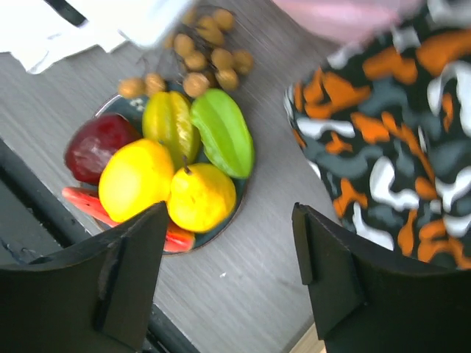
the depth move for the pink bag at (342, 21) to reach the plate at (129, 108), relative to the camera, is farther
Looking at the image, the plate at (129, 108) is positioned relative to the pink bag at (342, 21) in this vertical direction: down.
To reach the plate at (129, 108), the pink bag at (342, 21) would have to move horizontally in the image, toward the left.
